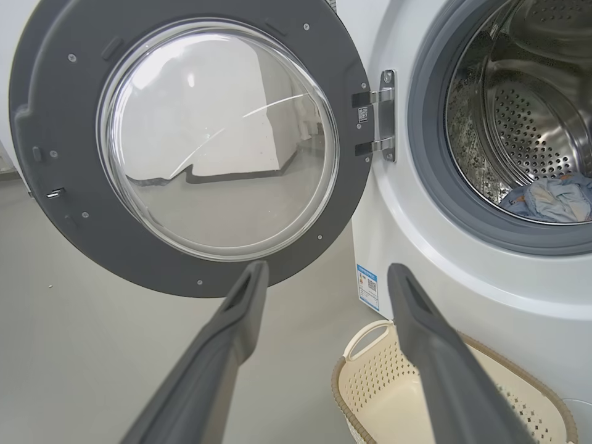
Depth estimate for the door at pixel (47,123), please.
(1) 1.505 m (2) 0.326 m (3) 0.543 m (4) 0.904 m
2
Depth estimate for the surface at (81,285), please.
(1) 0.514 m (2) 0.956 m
2
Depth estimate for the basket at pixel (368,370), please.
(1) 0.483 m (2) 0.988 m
1
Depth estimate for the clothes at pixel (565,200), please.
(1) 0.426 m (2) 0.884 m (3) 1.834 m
1
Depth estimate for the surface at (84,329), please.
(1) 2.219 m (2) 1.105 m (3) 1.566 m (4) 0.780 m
4
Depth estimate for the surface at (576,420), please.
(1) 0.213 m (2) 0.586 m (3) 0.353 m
3
